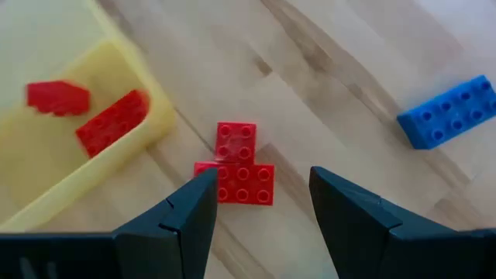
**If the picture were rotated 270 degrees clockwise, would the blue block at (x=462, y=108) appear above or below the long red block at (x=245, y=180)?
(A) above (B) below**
(A) above

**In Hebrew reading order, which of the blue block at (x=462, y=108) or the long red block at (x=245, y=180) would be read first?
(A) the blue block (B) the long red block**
(A) the blue block

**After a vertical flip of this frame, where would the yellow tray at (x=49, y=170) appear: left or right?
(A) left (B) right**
(A) left

